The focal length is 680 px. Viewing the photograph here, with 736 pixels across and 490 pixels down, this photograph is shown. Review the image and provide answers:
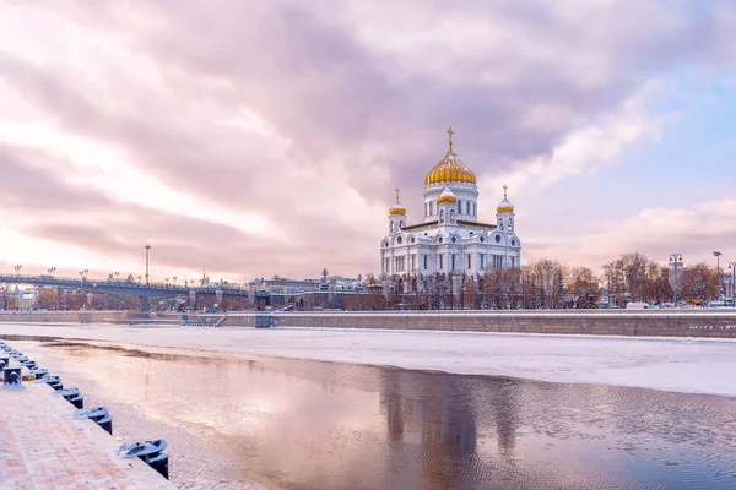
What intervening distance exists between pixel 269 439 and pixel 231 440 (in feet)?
2.20

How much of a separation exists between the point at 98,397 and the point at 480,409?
9843mm

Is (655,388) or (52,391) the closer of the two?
(52,391)

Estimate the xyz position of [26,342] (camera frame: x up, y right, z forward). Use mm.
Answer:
(-6675, -23382, 46281)

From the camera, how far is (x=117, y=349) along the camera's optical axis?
37.6 m

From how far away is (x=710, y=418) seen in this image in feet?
45.3

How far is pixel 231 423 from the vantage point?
13.7 metres

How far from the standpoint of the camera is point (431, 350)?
32.4 metres

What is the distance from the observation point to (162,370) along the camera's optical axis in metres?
24.8

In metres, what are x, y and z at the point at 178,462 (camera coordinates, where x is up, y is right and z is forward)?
(-3.36, -2.93, 10.45)

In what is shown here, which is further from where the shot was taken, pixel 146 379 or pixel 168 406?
pixel 146 379

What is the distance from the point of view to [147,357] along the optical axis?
1254 inches

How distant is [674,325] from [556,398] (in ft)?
78.1

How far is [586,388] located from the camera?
1842 cm

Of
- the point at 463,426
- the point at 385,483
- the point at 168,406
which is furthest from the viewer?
the point at 168,406

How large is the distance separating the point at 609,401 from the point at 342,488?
952cm

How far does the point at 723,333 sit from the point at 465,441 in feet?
93.6

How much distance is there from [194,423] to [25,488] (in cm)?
682

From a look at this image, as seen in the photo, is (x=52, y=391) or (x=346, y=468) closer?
(x=346, y=468)

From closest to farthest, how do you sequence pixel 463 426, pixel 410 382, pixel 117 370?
1. pixel 463 426
2. pixel 410 382
3. pixel 117 370

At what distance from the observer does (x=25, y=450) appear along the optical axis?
8.88 m

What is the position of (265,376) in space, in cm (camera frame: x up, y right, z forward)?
(-434, -337, 2223)

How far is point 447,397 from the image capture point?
677 inches
